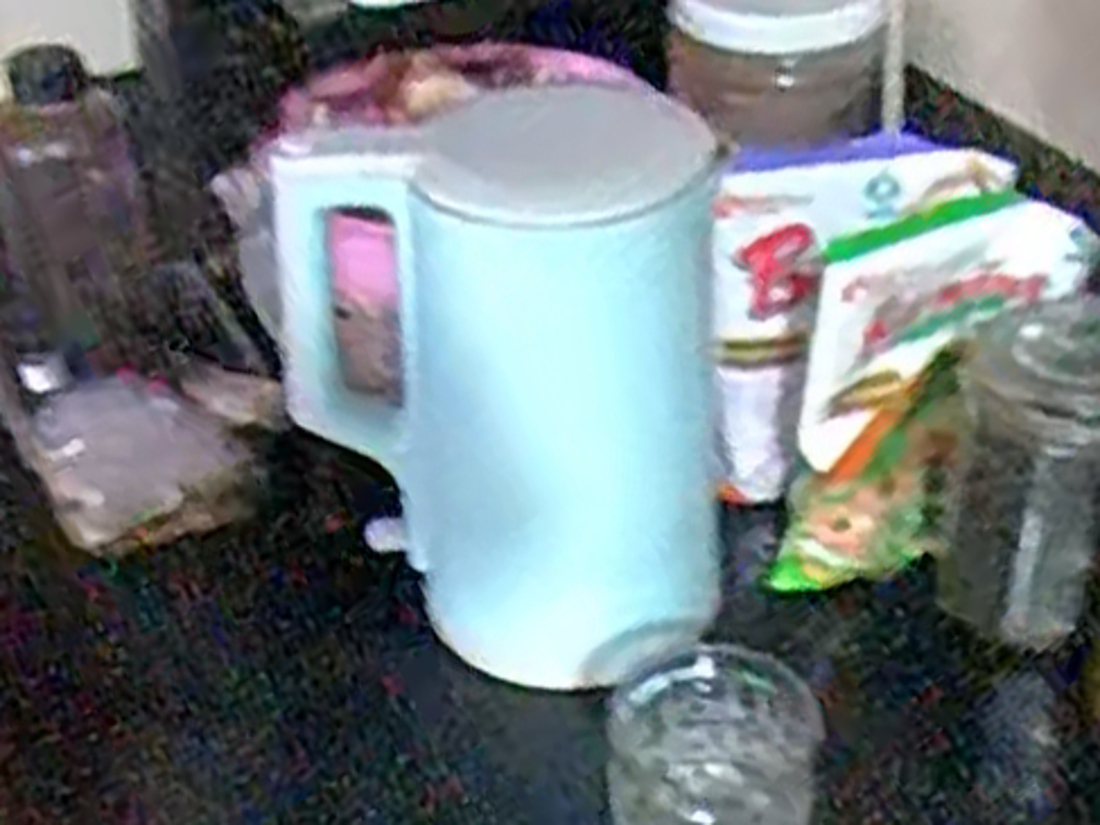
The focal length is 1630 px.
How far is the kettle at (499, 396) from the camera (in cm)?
76.7
